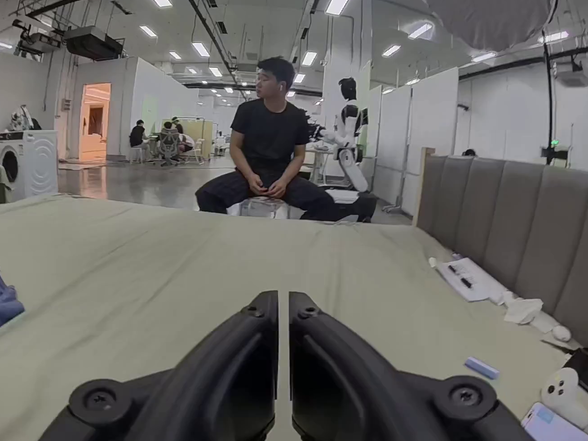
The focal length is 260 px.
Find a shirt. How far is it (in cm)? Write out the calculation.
Pixel: (273, 135)
Edge pixels: (244, 135), (308, 135)
Apparent size = 308 - 244 = 64 px
True size ≈ 40.6 cm
Distance from the camera = focal length × true size / apparent size = 260 × 40.6 / 64 = 164.9 cm
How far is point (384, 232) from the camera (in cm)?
97.6
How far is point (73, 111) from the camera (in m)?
5.567
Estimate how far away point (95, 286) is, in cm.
41.7
